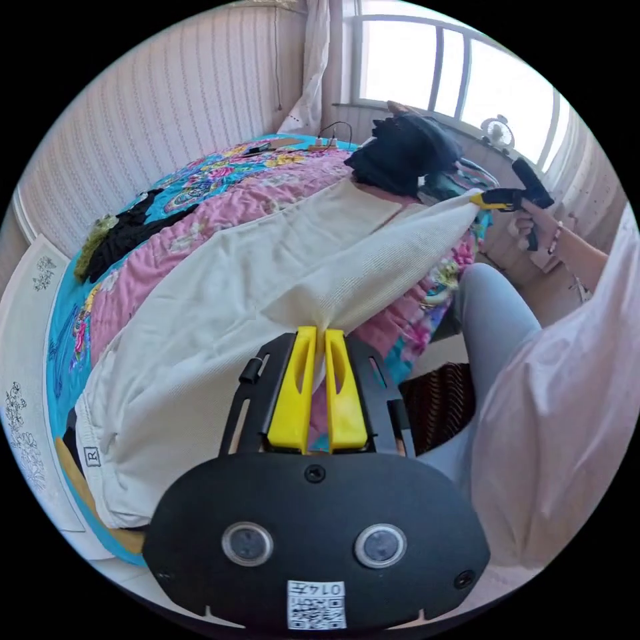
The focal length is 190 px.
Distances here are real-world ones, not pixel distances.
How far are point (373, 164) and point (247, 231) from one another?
0.643 m

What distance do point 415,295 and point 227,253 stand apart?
1.846ft

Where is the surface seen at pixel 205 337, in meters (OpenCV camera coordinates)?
(-0.263, 0.023, 0.373)

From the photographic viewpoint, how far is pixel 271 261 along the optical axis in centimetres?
50.1

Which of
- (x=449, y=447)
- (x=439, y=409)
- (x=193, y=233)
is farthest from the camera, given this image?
(x=193, y=233)

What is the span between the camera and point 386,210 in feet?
2.041

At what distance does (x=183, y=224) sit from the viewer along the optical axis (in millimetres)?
607

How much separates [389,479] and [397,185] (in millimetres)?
997

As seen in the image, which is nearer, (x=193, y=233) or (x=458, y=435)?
(x=458, y=435)

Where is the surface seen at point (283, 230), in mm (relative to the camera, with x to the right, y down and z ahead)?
(-131, -324, 572)

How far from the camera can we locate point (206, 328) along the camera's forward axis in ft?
1.259

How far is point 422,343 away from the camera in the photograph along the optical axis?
1.503 ft

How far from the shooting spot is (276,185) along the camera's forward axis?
2.314 feet

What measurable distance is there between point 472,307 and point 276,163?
1.339m

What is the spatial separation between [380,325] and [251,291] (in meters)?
0.318

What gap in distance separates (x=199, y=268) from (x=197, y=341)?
24.6cm

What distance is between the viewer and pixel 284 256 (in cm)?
50.7

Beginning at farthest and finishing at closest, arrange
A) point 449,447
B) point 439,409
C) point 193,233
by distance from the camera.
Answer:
point 193,233
point 439,409
point 449,447

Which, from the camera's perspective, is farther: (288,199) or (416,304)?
(288,199)

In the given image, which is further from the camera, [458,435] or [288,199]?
[288,199]

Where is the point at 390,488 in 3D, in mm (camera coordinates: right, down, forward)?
(20, 48, 41)

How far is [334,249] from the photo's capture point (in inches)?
20.28

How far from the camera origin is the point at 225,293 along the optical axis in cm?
44.1
